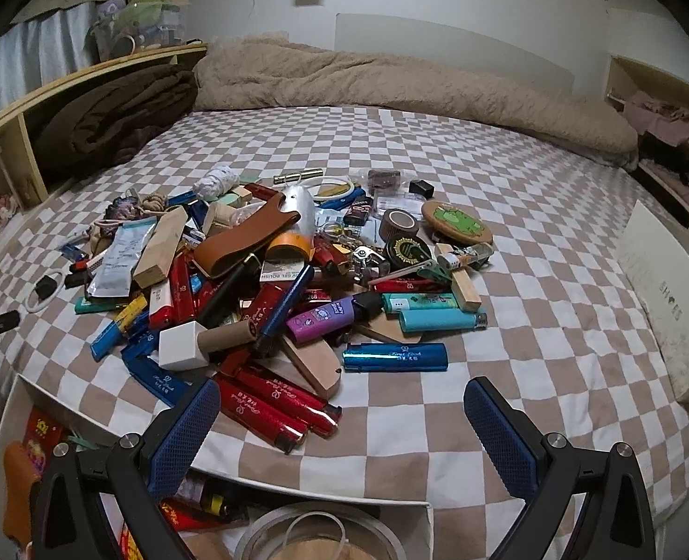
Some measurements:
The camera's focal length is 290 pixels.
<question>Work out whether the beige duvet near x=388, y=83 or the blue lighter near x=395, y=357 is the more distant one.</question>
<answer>The beige duvet lies farther out.</answer>
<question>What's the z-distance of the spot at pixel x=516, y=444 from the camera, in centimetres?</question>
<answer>Approximately 6.2 cm.</answer>
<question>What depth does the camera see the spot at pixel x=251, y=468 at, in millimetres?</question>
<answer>Approximately 146 mm.</answer>
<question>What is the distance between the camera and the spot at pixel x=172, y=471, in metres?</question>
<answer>The depth is 0.059 m.</answer>
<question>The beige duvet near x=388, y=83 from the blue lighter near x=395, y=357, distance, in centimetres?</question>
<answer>Close to 99.3 cm.</answer>
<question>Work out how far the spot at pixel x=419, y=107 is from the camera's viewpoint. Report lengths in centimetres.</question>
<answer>84.7 cm or so.</answer>
